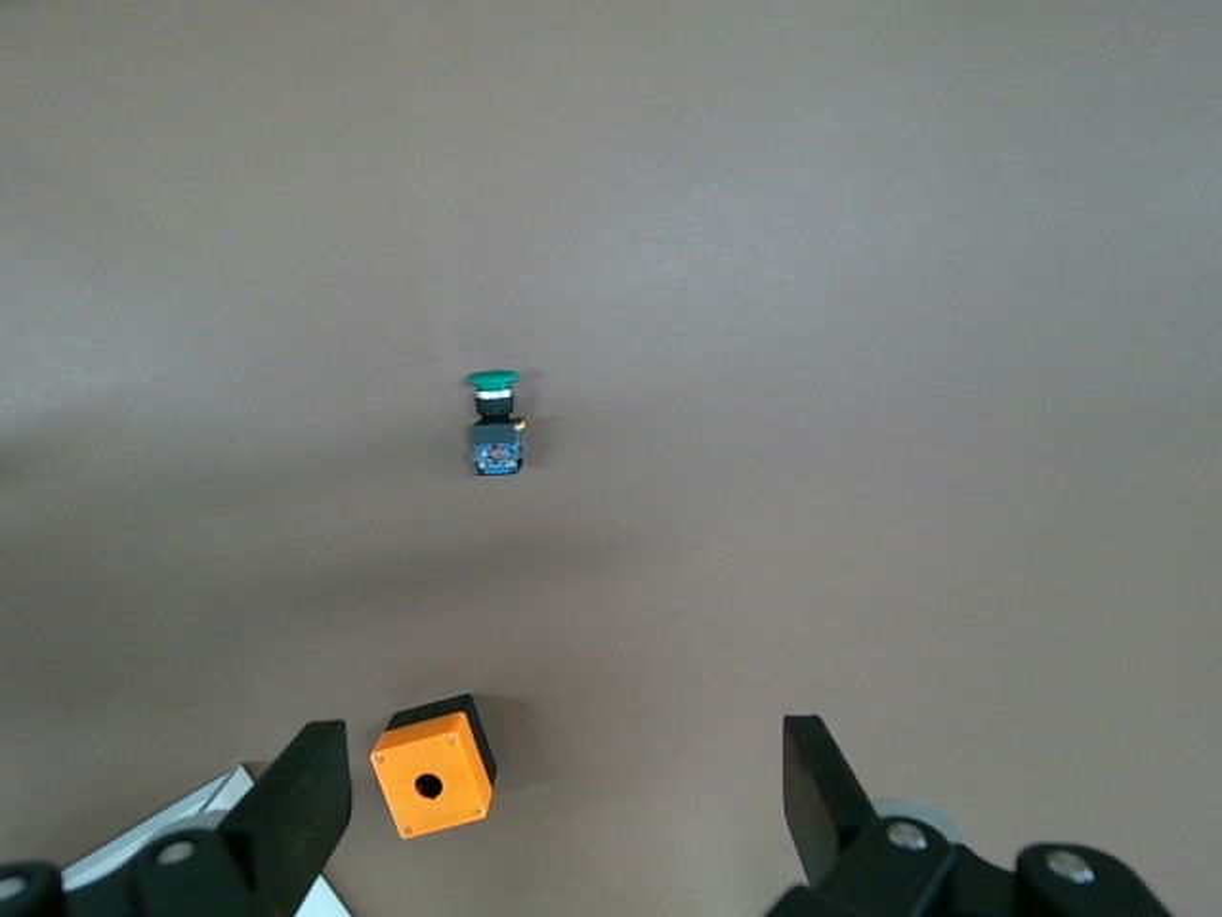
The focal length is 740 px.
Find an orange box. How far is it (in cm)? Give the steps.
Location: (434, 765)
Edge pixels: (414, 707), (454, 826)
Apparent span = √((454 - 414)² + (826 - 707)²) = 126 px
Real span ≈ 10.1 cm
Depth = focal length × real span / apparent span = 740 × 10.1 / 126 = 59.3 cm
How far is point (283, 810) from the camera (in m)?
0.12
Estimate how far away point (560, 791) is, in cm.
64.9
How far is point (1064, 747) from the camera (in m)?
0.65
